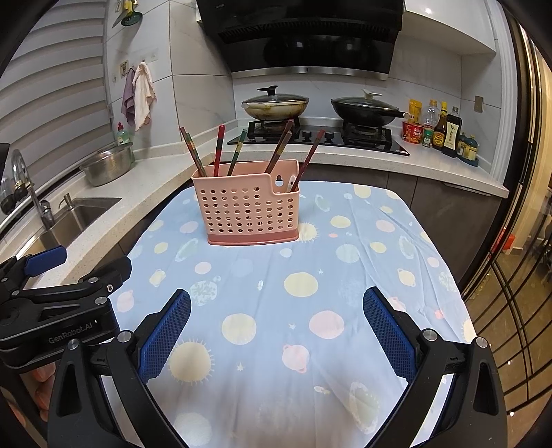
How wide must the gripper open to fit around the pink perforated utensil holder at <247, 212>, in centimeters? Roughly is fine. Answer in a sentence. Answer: For the pink perforated utensil holder at <247, 212>, the width is 18 centimeters.
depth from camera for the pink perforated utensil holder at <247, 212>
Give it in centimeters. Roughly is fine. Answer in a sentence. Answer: The distance between the lens and the pink perforated utensil holder at <247, 212> is 38 centimeters.
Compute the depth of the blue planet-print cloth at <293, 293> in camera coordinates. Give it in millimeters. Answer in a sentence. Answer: From where the picture was taken, the blue planet-print cloth at <293, 293> is about 319 millimeters away.
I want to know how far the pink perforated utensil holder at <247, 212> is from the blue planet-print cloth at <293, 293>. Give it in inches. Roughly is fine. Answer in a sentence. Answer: Going straight from the pink perforated utensil holder at <247, 212> to the blue planet-print cloth at <293, 293> covers 6 inches.
